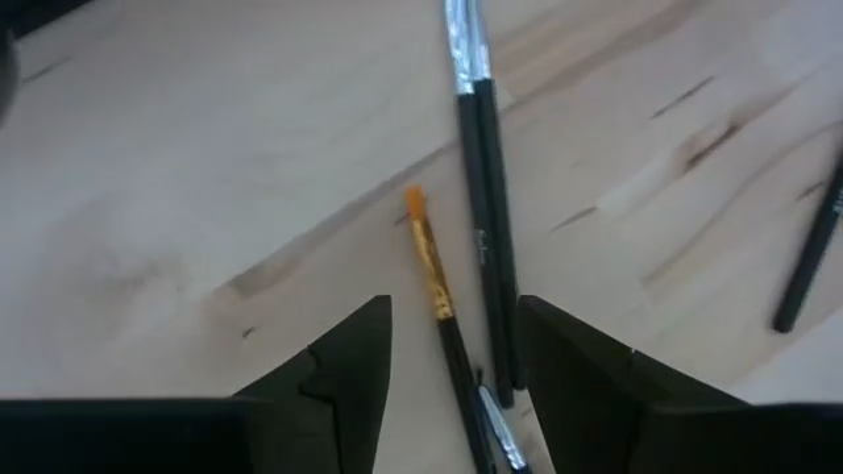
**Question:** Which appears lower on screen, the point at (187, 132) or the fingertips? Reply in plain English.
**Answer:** The fingertips are lower in the camera image.

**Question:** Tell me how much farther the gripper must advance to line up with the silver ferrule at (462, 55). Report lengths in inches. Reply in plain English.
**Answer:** Moving straight along its axis, the tool tip reaches the level of the silver ferrule at (462, 55) after 2.3 in.

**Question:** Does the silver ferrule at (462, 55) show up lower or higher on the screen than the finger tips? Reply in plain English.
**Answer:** The silver ferrule at (462, 55) is higher in the image.

